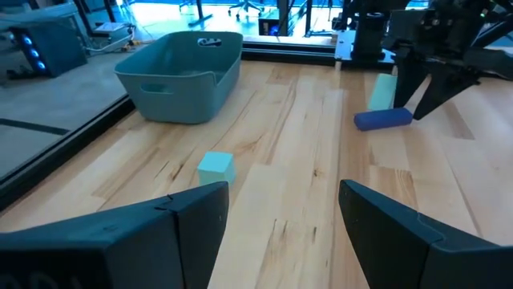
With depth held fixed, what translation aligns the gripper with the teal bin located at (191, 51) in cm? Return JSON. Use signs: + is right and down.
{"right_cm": -13.9, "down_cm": -5.8}

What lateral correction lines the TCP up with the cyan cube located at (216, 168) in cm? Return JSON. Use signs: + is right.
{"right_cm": -5.2}

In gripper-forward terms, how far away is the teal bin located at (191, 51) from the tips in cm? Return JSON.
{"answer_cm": 42.1}

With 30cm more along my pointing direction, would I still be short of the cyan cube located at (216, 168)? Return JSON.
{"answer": false}

